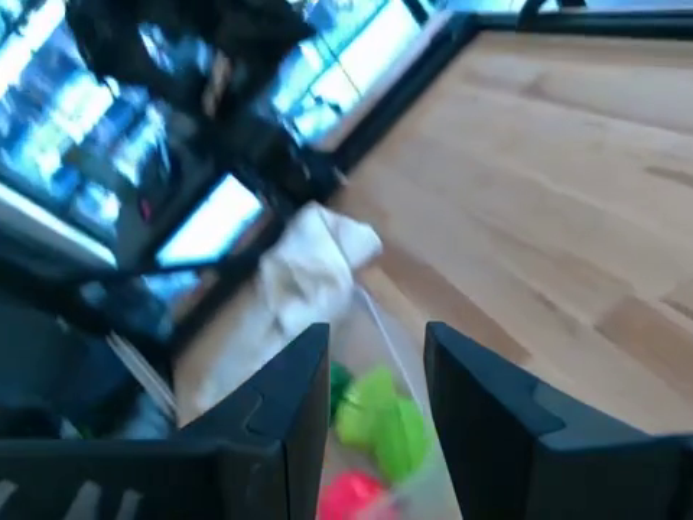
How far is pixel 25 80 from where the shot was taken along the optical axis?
2.833 meters

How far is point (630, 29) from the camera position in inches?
19.56

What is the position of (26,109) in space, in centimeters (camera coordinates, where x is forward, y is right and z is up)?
(287.6, -200.3, 94.4)

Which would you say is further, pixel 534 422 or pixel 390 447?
pixel 390 447

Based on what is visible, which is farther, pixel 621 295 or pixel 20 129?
pixel 20 129

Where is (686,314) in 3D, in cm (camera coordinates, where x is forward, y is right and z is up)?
(31.8, 23.0, -3.7)

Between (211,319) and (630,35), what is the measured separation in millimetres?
679

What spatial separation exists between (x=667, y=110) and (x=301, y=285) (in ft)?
1.332

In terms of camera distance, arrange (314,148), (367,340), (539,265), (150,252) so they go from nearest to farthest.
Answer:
(539,265), (367,340), (314,148), (150,252)

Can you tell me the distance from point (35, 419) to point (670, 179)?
36.74 inches

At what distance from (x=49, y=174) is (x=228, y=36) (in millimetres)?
3195

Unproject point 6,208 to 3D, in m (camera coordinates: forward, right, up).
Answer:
(2.843, -2.109, 0.318)

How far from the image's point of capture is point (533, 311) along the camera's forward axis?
1.291ft

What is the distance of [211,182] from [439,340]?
1.060 metres

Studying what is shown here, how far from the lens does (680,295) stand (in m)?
0.326

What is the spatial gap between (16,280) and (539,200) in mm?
648

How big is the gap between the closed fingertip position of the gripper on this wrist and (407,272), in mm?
417

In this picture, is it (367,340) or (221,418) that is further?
(367,340)

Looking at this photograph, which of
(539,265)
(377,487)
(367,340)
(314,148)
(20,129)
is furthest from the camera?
(20,129)

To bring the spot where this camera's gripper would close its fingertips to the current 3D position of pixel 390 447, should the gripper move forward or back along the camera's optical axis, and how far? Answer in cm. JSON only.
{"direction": "forward", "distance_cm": 24.2}

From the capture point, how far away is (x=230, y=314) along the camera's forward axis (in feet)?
2.409

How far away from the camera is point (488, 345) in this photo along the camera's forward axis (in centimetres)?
40.2

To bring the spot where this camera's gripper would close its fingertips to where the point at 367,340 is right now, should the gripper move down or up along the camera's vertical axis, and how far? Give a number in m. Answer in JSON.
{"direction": "down", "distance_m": 0.066}

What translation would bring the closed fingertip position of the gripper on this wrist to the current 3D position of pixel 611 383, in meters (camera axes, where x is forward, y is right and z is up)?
(0.214, 0.174, -0.066)

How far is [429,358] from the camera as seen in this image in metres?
0.099

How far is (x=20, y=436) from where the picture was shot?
743 mm

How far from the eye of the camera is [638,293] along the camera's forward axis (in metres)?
0.345
